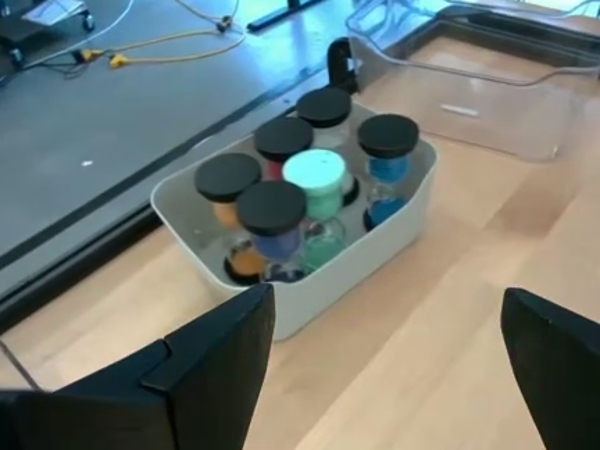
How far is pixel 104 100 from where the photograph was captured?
2432 millimetres

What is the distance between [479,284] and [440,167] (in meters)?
0.15

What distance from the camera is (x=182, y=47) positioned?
2779 millimetres

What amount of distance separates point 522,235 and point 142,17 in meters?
3.37

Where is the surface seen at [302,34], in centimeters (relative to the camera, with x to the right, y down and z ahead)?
(1.9, -116.9, 276.1)

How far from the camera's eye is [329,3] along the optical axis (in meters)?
3.06

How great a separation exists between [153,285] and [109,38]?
3.08 meters

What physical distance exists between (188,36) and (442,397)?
3.01 meters

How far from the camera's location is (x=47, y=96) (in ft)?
8.32

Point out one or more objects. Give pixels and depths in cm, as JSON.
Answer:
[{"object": "white tub", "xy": [354, 256], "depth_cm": 32.8}]

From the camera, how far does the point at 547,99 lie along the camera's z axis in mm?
385

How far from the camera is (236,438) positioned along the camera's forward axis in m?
0.09

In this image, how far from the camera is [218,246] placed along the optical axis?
409 millimetres

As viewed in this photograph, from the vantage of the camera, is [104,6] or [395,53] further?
[104,6]

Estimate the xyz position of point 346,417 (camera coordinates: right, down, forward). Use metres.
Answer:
(0.031, 0.127, 0.293)

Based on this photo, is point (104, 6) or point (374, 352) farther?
point (104, 6)

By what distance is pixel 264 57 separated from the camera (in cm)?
259.4
